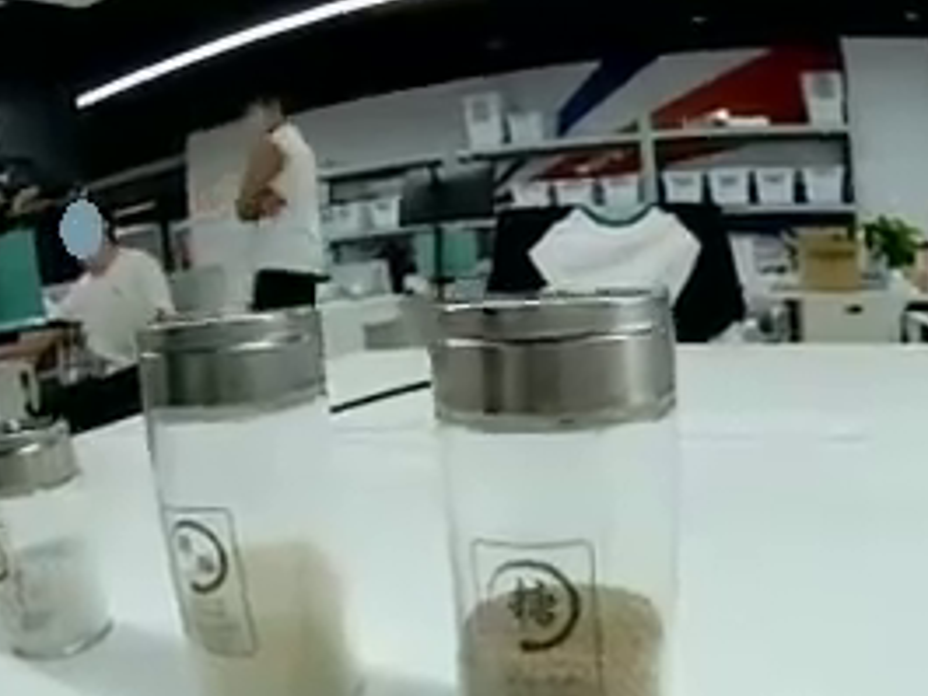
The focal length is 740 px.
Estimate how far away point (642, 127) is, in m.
4.63
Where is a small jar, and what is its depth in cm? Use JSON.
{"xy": [558, 389], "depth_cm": 13.7}
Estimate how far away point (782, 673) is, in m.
0.21
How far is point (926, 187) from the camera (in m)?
3.99
